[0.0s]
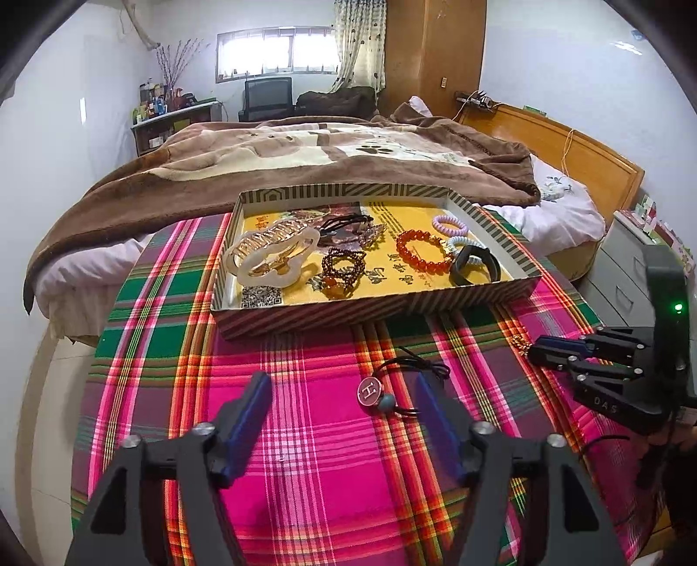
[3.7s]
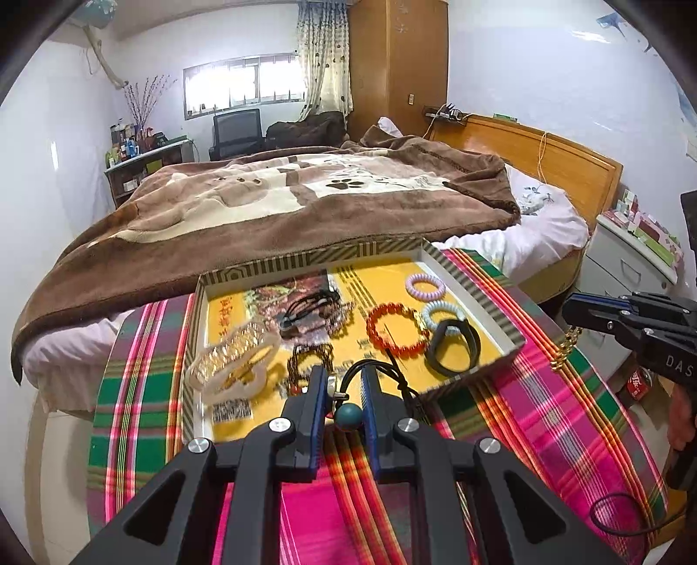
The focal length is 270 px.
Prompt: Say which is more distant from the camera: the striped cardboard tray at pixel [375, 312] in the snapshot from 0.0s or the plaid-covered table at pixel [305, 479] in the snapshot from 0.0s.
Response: striped cardboard tray

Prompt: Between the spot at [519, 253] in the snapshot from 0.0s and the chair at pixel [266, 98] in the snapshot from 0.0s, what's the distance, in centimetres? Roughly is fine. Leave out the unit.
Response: 249

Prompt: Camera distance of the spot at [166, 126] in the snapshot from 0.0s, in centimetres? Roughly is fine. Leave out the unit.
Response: 149

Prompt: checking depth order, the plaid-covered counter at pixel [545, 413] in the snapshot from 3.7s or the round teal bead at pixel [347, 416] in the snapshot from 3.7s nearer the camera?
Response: round teal bead

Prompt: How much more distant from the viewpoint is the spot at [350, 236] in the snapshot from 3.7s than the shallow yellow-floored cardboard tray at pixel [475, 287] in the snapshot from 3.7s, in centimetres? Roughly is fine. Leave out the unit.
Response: 25

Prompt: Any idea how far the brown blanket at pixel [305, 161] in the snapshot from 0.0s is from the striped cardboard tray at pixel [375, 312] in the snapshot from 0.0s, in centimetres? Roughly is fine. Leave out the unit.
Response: 63

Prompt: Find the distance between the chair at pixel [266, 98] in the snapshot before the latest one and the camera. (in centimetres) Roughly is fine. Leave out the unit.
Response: 177

